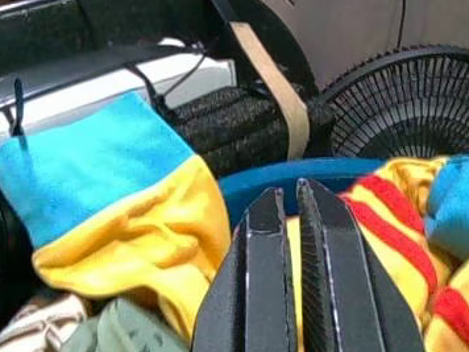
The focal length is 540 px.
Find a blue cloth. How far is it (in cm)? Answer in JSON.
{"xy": [58, 176], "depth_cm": 25.4}
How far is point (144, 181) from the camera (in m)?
0.272
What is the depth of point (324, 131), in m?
0.350
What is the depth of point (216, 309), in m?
0.079
